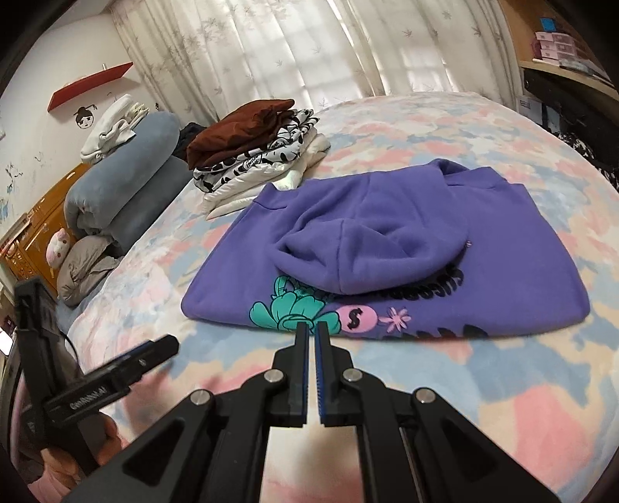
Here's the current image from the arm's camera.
(1) How much distance separates the camera from the folded purple hooded sweatshirt at (483, 271) (inches)?
Solution: It's about 7.9 inches away.
(2) Give me the direct distance from point (218, 406) to point (426, 288). [inches]
Solution: It's about 7.6 inches.
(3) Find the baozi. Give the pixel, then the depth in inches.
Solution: I don't see a baozi.
